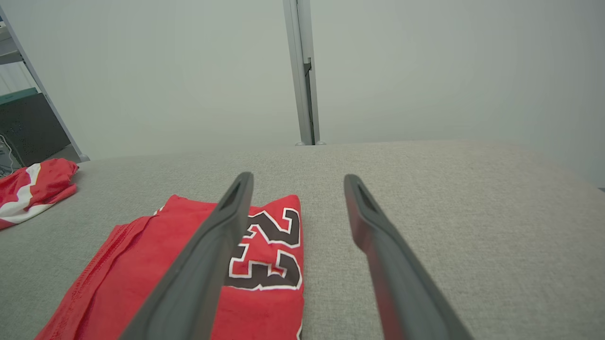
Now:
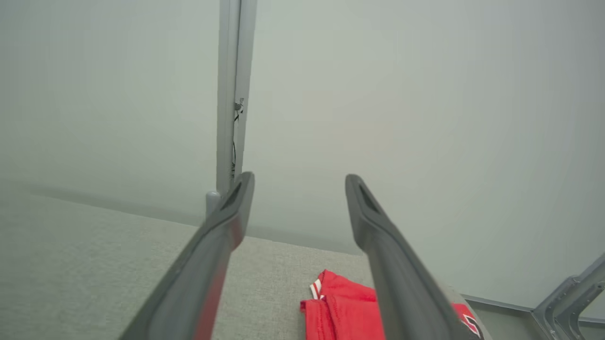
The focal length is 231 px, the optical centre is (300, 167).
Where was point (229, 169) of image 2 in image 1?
[307, 116]
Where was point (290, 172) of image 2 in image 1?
[357, 107]
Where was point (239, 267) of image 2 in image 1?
[347, 148]
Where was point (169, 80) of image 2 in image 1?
[254, 60]
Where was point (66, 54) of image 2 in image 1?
[181, 64]
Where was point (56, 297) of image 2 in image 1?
[250, 169]
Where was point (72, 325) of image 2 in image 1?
[267, 175]
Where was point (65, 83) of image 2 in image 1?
[183, 86]
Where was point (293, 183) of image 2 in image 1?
[361, 117]
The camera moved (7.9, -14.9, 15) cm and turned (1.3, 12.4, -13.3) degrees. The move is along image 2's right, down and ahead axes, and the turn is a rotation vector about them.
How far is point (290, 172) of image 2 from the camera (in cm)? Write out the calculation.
Match in image 1: (357, 107)
Lens distortion: small
Without the rotation = (357, 107) rotated by (-1.3, -12.4, 13.3) degrees = (317, 123)
Parallax in y = 123 - 172 = -49 px
Pixels from centre = 123 - 167 = -44 px
Depth = (focal length · move down - pixels from centre · move ahead) / parallax = (231 · (-14.9) - (-44) · 15) / (-49) = (-3441.9 - (-660)) / (-49) = -2781.9 / (-49) = 56.8 cm
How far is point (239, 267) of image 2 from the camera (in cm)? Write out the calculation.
Match in image 1: (347, 148)
Lens distortion: small
Without the rotation = (347, 148) rotated by (-1.3, -12.4, 13.3) degrees = (299, 159)
Parallax in y = 159 - 267 = -108 px
Pixels from centre = 159 - 167 = -8 px
Depth = (focal length · move down - pixels from centre · move ahead) / parallax = (231 · (-14.9) - (-8) · 15) / (-108) = (-3441.9 - (-120)) / (-108) = -3321.9 / (-108) = 30.8 cm
